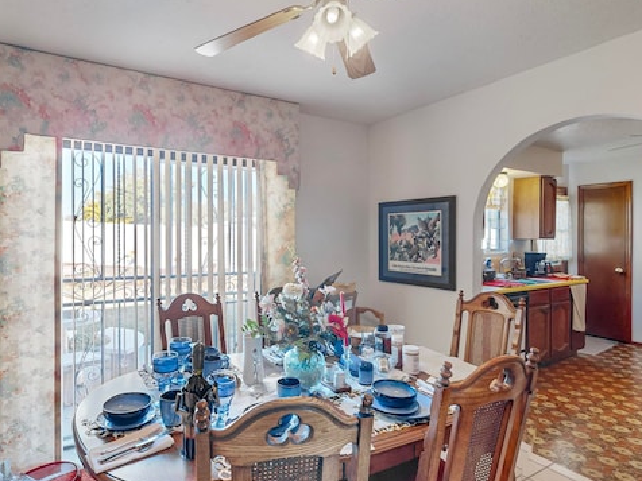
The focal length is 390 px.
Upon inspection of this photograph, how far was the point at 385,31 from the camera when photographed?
219 cm

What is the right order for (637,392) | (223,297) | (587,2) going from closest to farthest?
(587,2) → (223,297) → (637,392)

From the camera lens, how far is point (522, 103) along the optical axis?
2829 millimetres

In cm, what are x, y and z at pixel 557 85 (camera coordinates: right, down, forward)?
(153, -101, 264)

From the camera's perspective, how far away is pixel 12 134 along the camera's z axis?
2202mm

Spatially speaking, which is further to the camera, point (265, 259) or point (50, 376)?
point (265, 259)

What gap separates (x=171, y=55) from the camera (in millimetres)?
2396

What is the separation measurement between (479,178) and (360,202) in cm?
128

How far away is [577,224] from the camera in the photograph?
236 inches

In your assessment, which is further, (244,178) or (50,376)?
(244,178)

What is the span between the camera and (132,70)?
8.52ft

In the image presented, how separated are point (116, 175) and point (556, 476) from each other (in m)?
3.47

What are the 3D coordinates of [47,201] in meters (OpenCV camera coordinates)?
(-1.79, -0.26, 2.37)

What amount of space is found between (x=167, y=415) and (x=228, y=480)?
40cm

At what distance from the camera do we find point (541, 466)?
2566 millimetres

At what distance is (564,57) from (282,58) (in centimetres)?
180

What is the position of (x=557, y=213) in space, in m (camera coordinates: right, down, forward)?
(3.44, -0.40, 5.98)

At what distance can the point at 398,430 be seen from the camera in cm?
142

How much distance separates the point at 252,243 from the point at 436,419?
244 cm

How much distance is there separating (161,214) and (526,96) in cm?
276

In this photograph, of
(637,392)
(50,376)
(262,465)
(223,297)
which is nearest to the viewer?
(262,465)

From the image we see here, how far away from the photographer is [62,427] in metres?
2.52

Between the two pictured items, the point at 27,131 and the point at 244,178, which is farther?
the point at 244,178
